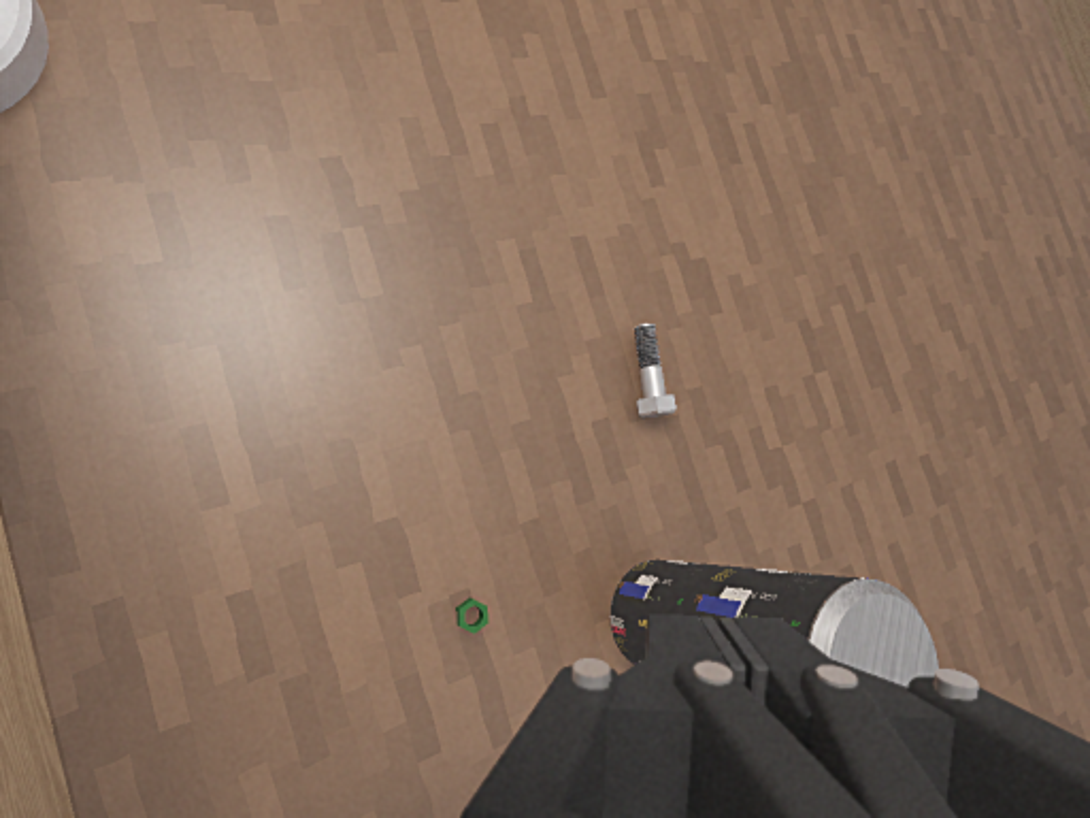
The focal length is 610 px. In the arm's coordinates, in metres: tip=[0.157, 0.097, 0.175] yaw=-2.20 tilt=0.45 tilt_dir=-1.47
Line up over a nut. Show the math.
Nut: pixel (480, 620)
Where the gripper would land: (451, 574)
Gap right in the image ~ 0.013 m
Gap up in the image ~ -0.020 m
Image right, in the arm's axes = (cos(yaw), sin(yaw)) = (cos(-2.20), sin(-2.20)) = (-0.589, -0.808)
Image up, in the arm's axes = (-sin(yaw), cos(yaw)) = (0.808, -0.589)
Move = gap right * image right + gap up * image up = 0.013 * (-0.589, -0.808) + (-0.020) * (0.808, -0.589) = (-0.024, 0.001) m
Target = tip + move = (0.157, 0.097) + (-0.024, 0.001) = (0.133, 0.098) m
Length of the move = sqrt((-0.024)**2 + 0.001**2) = 0.024 m
Lined up before the move (within 0.02 m)? 0.024 >= 0.02, so no
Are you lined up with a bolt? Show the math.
Bolt: pixel (652, 375)
Where the gripper would land: (451, 574)
Gap right in the image ~ 0.095 m
Gap up in the image ~ 0.101 m
Image right, in the arm's axes = (cos(yaw), sin(yaw)) = (cos(-2.20), sin(-2.20)) = (-0.589, -0.808)
Image up, in the arm's axes = (-sin(yaw), cos(yaw)) = (0.808, -0.589)
Move = gap right * image right + gap up * image up = 0.095 * (-0.589, -0.808) + 0.101 * (0.808, -0.589) = (0.026, -0.136) m
Target = tip + move = (0.157, 0.097) + (0.026, -0.136) = (0.183, -0.039) m
Length of the move = sqrt(0.026**2 + (-0.136)**2) = 0.138 m
Lined up (within 0.02 m)? 0.138 >= 0.02, so no
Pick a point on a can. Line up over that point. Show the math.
Can: pixel (805, 601)
Where the gripper would land: (451, 574)
Gap right in the image ~ 0.086 m
Gap up in the image ~ 0.001 m
Image right, in the arm's axes = (cos(yaw), sin(yaw)) = (cos(-2.20), sin(-2.20)) = (-0.589, -0.808)
Image up, in the arm's axes = (-sin(yaw), cos(yaw)) = (0.808, -0.589)
Move = gap right * image right + gap up * image up = 0.086 * (-0.589, -0.808) + 0.001 * (0.808, -0.589) = (-0.050, -0.070) m
Target = tip + move = (0.157, 0.097) + (-0.050, -0.070) = (0.107, 0.027) m
Length of the move = sqrt((-0.050)**2 + (-0.070)**2) = 0.086 m
Lined up before the move (within 0.02 m)? 0.086 >= 0.02, so no
